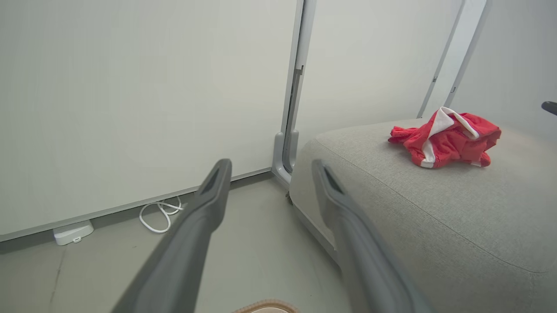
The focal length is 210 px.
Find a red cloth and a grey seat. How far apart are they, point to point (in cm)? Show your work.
Red cloth: pixel (455, 138), depth ~ 41.7 cm
Grey seat: pixel (463, 216), depth ~ 34.1 cm
Gap across the image ~ 14.3 cm
Depth gap = 41.7 - 34.1 = 7.6 cm
Straight-line distance = sqrt(gap across the image**2 + depth gap**2) = sqrt(14.3**2 + 7.6**2) = 16.2 cm
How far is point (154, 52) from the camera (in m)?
0.521
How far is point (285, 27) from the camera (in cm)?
68.1
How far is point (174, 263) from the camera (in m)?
0.058
